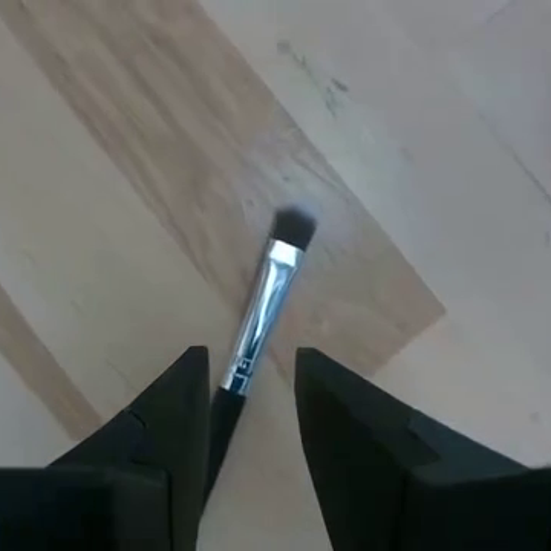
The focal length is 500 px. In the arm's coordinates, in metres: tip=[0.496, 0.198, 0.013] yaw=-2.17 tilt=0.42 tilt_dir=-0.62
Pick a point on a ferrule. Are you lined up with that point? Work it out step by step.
Ferrule: at (236, 372)
Spot straight below the gripper: (245, 353)
Gap right in the image ≈ -0.003 m
Gap up in the image ≈ -0.004 m
Image right, in the arm's axes = (cos(yaw), sin(yaw)) = (cos(-2.17), sin(-2.17)) = (-0.564, -0.826)
Image up, in the arm's axes = (-sin(yaw), cos(yaw)) = (0.826, -0.564)
Move = gap right · image right + gap up · image up = -0.003 · (-0.564, -0.826) + (-0.004) · (0.826, -0.564) = (-0.002, 0.005) m
New position = tip + move = (0.496, 0.198) + (-0.002, 0.005) = (0.494, 0.203) m
Distance to move = √((-0.002)² + 0.005²) = 0.005 m
Lined up (within 0.02 m)? 0.005 < 0.02, so yes
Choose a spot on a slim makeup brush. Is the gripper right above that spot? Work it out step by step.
Slim makeup brush: at (268, 299)
Spot straight below the gripper: (245, 353)
Gap right in the image ≈ 0.006 m
Gap up in the image ≈ 0.015 m
Image right, in the arm's axes = (cos(yaw), sin(yaw)) = (cos(-2.17), sin(-2.17)) = (-0.564, -0.826)
Image up, in the arm's axes = (-sin(yaw), cos(yaw)) = (0.826, -0.564)
Move = gap right · image right + gap up · image up = 0.006 · (-0.564, -0.826) + 0.015 · (0.826, -0.564) = (0.009, -0.013) m
New position = tip + move = (0.496, 0.198) + (0.009, -0.013) = (0.505, 0.185) m
Distance to move = √(0.009² + (-0.013)²) = 0.016 m
Lined up (within 0.02 m)? 0.016 < 0.02, so yes
